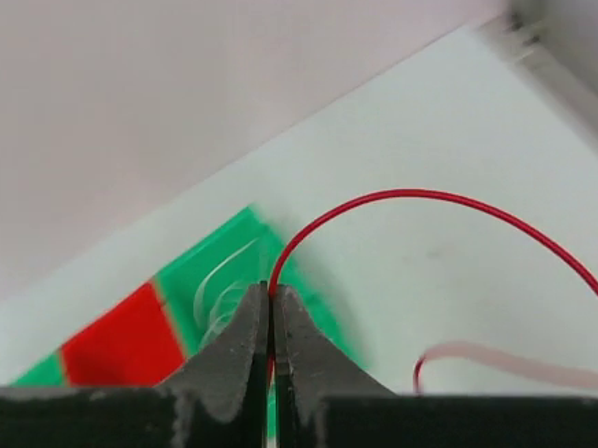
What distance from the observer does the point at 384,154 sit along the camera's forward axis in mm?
580

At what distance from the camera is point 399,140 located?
0.582m

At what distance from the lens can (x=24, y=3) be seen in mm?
435

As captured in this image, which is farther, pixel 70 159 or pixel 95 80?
pixel 70 159

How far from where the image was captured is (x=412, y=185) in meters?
0.548

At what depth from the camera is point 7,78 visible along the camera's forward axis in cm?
47.8

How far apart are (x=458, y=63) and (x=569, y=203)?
0.695 ft

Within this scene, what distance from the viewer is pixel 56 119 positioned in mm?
529

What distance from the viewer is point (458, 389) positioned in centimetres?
43.9

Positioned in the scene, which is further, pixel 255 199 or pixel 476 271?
pixel 255 199

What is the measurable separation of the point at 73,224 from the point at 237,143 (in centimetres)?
22.8

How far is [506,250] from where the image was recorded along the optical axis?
0.481m

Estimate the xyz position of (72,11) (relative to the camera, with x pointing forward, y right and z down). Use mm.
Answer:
(454, -197, -185)

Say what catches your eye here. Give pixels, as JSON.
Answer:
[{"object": "red wire", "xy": [450, 196]}]

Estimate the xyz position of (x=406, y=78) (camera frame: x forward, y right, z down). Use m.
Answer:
(0.621, 0.121, -0.167)

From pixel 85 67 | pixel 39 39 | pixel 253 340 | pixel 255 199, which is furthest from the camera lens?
pixel 255 199

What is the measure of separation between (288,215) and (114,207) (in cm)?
22.5

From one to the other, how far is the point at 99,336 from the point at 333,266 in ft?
0.795
